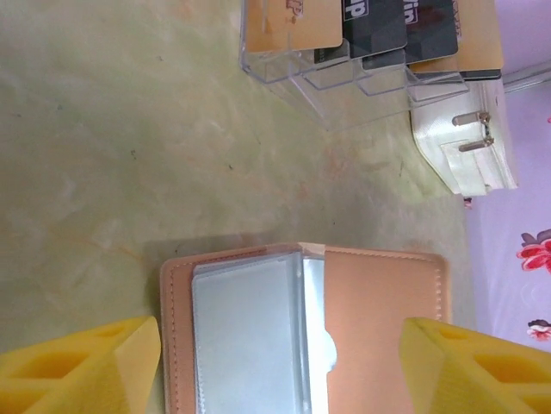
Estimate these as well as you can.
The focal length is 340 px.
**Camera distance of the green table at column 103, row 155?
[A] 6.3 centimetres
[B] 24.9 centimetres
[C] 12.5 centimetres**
[C]

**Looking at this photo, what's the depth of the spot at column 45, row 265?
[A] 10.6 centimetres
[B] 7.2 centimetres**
[A]

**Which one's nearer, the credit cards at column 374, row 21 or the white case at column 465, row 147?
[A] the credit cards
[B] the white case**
[A]

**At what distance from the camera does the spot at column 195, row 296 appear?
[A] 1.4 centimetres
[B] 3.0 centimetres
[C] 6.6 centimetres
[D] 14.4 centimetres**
[D]

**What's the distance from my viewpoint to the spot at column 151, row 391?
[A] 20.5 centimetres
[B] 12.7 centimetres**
[B]

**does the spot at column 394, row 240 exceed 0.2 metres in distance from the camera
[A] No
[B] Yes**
[B]

